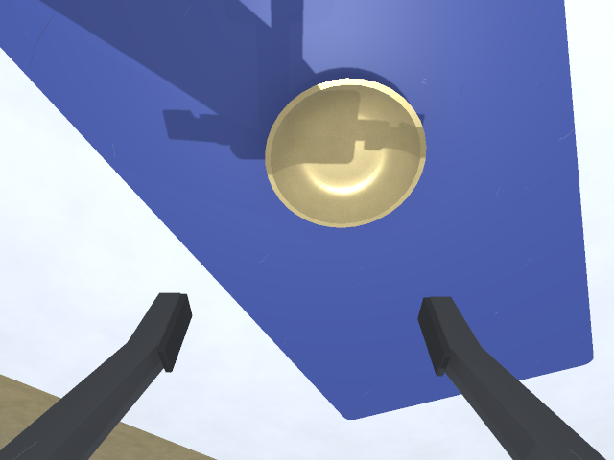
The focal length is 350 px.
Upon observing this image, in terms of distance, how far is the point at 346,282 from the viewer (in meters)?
0.28

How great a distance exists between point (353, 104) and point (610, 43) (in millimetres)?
133

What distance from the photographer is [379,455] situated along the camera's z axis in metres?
0.47

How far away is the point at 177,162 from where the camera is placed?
0.22m

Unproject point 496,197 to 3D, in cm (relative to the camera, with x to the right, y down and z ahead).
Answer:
(12.5, -2.1, 23.2)

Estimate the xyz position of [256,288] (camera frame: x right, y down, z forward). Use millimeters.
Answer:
(-41, 48, 284)

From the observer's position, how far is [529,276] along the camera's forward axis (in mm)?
273

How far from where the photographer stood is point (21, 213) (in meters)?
0.24

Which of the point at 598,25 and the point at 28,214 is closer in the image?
the point at 598,25

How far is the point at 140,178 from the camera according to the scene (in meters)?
0.23

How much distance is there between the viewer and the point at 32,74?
19.0 centimetres

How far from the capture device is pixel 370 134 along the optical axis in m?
0.20

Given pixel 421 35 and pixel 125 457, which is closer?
pixel 421 35

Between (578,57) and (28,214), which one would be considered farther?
(28,214)

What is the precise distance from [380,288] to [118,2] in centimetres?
24.5

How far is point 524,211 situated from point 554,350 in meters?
0.17

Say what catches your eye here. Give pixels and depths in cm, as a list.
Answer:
- bowl (345,152): 21.0 cm

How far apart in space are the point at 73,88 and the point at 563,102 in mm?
272
